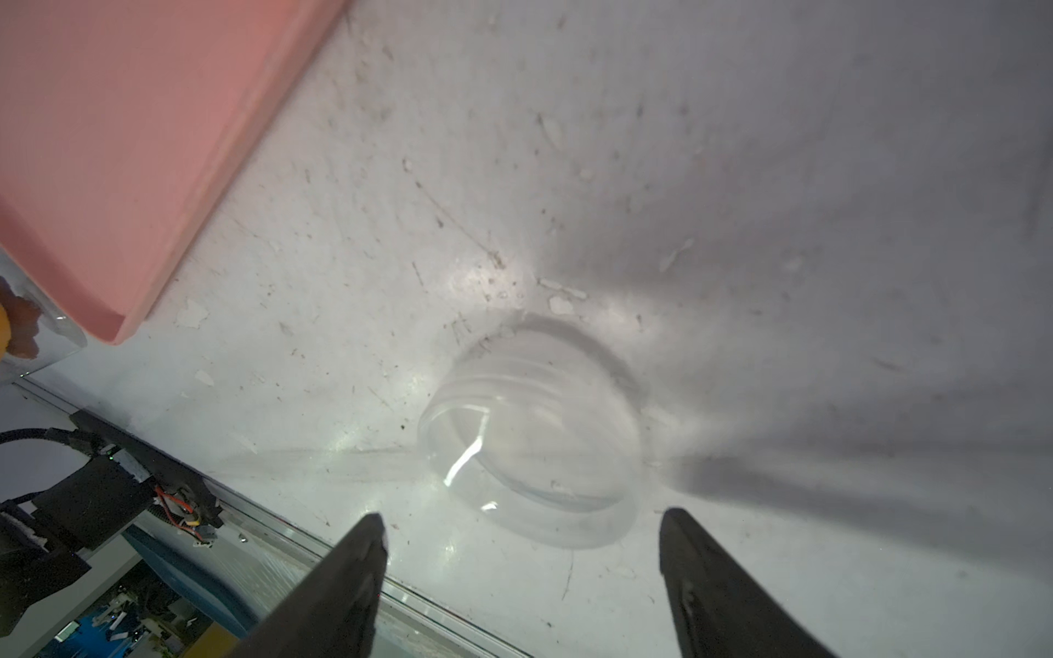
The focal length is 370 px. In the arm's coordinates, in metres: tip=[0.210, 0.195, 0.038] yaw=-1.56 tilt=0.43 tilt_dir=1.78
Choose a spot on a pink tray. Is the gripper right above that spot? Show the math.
Pink tray: at (144, 90)
Spot straight below the gripper: (557, 451)
Gap right in the image ≈ -0.126 m
Gap up in the image ≈ 0.090 m
Image right, in the arm's axes = (cos(yaw), sin(yaw)) = (cos(-1.56), sin(-1.56)) = (0.011, -1.000)
Image up, in the arm's axes = (-sin(yaw), cos(yaw)) = (1.000, 0.011)
Move = gap right * image right + gap up * image up = -0.126 * (0.011, -1.000) + 0.090 * (1.000, 0.011) = (0.089, 0.127) m
Target = tip + move = (0.210, 0.195) + (0.089, 0.127) = (0.299, 0.322) m
Length of the move = sqrt(0.089^2 + 0.127^2) = 0.155 m
Lined up (within 0.02 m)? 0.155 >= 0.02, so no
